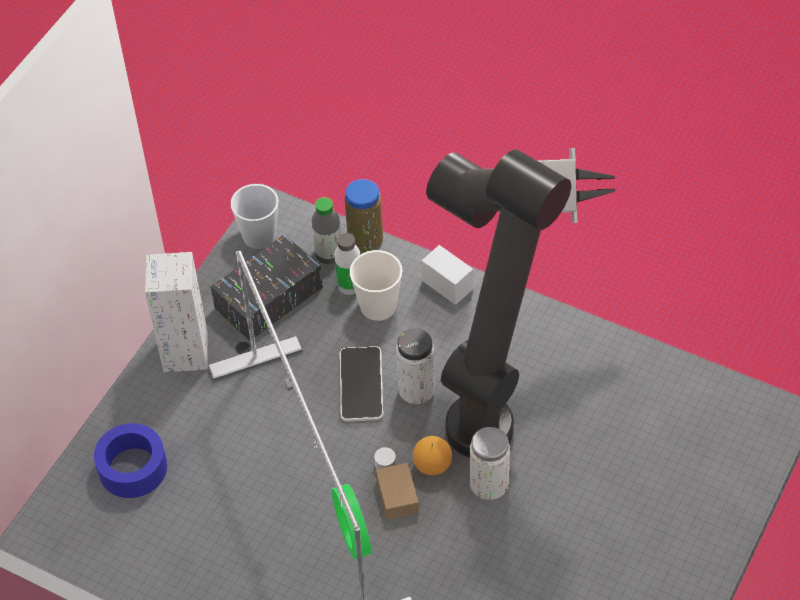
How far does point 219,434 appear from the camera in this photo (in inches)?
121.60

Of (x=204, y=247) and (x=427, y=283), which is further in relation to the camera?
(x=204, y=247)

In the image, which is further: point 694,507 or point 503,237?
point 694,507

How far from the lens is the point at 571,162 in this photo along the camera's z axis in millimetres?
2930

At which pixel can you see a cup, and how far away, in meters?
(256,214), 3.333 meters

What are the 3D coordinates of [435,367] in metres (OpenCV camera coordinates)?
(0.060, 0.114, 3.156)

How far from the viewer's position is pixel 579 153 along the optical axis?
4.368 m

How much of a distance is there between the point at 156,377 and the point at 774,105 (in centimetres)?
192.1

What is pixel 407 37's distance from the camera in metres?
4.610

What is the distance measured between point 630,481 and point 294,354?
0.610 meters

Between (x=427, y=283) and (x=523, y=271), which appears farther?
(x=427, y=283)

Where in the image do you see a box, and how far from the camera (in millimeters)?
(275,283), 3192 millimeters

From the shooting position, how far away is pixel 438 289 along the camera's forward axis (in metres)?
3.242

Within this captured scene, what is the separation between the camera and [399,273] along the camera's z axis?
3.168 meters

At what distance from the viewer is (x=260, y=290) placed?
3184mm

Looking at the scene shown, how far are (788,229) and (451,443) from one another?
146.3 cm

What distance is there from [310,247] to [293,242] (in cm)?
7.9

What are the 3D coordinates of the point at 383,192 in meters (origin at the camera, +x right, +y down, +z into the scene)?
(-0.038, -0.249, 4.315)

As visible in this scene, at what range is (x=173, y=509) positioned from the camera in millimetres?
3006
